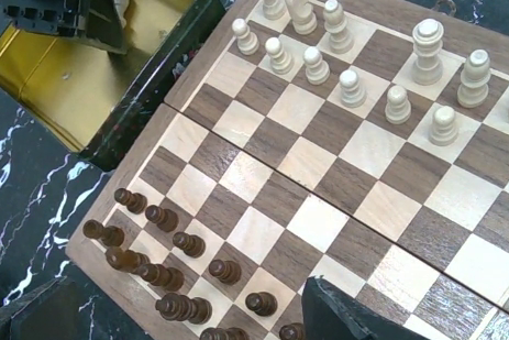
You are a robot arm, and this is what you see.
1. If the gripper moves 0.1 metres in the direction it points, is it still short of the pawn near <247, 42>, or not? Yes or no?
Yes
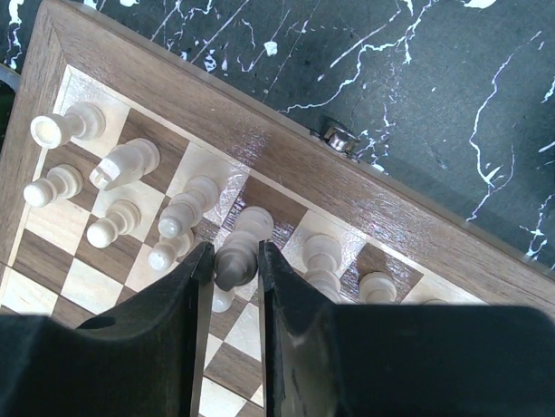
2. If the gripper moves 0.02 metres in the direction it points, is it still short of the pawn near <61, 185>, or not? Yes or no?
Yes
